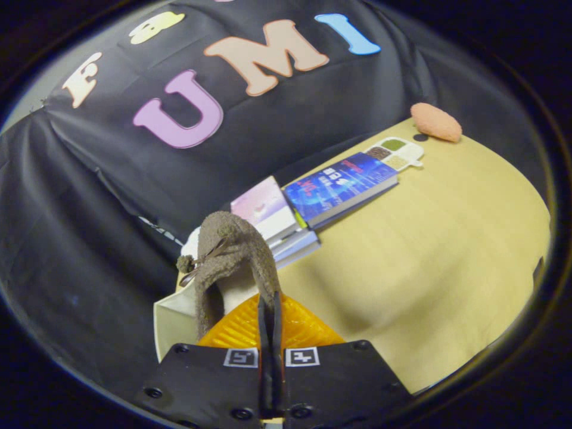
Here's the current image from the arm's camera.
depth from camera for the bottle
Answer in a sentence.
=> This image doesn't seem to have a bottle in it.
Where in the image do you see the seasoning tray, and how far from the camera (in millimeters)?
=> (x=395, y=152), 510 mm
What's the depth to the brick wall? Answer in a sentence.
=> No brick wall in view, so I can't say.
